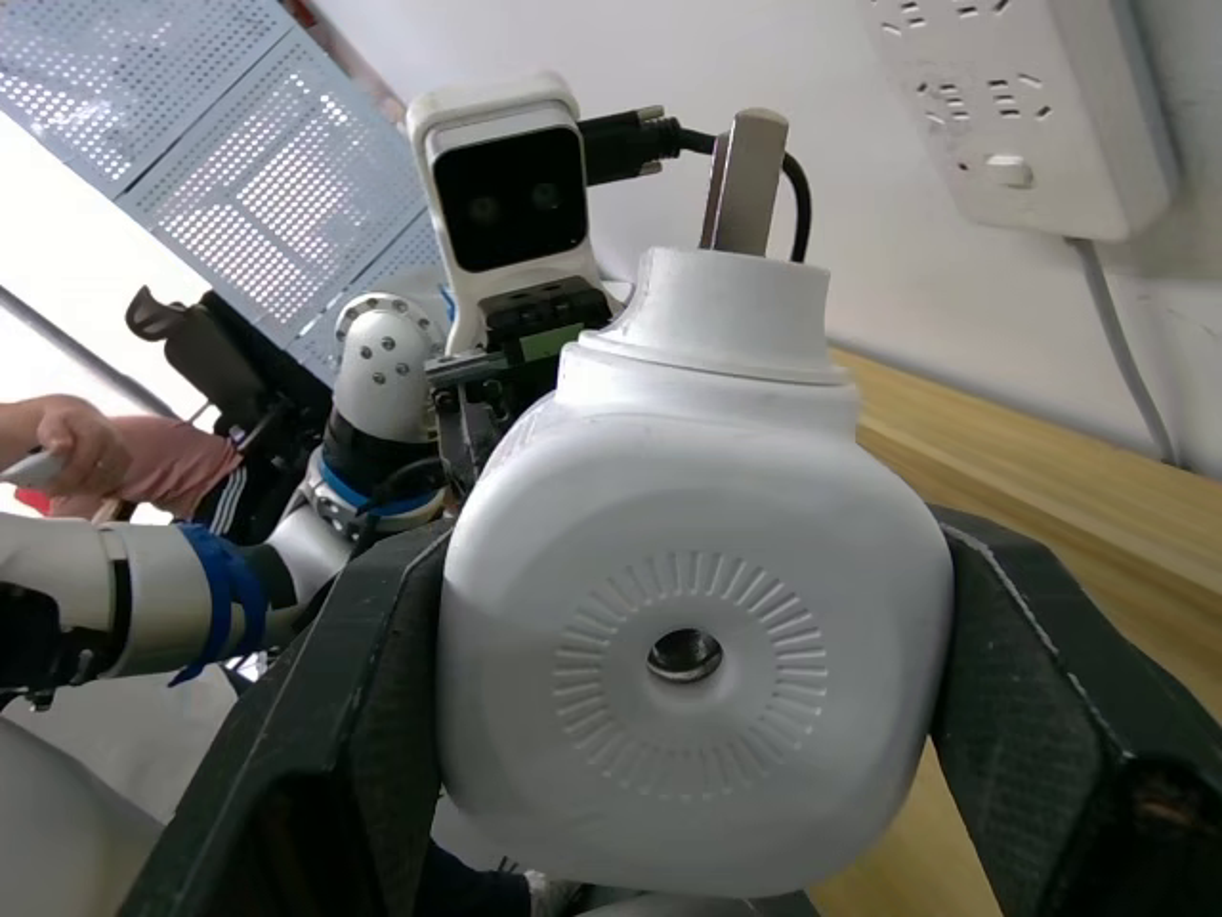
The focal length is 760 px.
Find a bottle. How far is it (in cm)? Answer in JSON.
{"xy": [697, 593], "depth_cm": 7.9}
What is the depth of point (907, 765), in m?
0.084
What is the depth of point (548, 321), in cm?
22.5
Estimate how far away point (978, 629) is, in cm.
7.9
